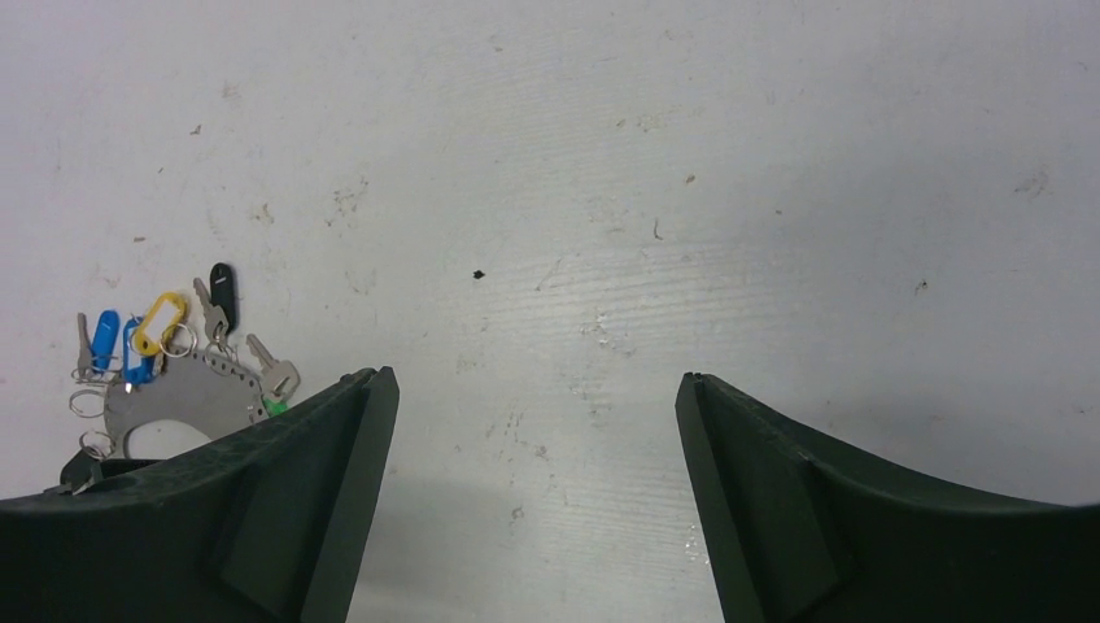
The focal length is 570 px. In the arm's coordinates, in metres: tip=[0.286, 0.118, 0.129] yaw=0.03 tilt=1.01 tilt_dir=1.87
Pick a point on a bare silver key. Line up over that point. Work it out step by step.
Bare silver key: pixel (215, 325)
Where the gripper would land: (642, 369)
Error right in the picture ≈ -0.282 m
Error up in the picture ≈ 0.024 m
Picture right, in the arm's axes = (cos(yaw), sin(yaw)) = (cos(0.03), sin(0.03)) = (1.000, 0.030)
Picture up, in the arm's axes = (-sin(yaw), cos(yaw)) = (-0.030, 1.000)
Move = error right × picture right + error up × picture up = -0.282 × (1.000, 0.030) + 0.024 × (-0.030, 1.000) = (-0.283, 0.016) m
New position = tip + move = (0.286, 0.118) + (-0.283, 0.016) = (0.003, 0.134) m
Distance to move = √((-0.283)² + 0.016²) = 0.283 m
Lined up already (within 0.02 m)? 0.283 ≥ 0.02, so no
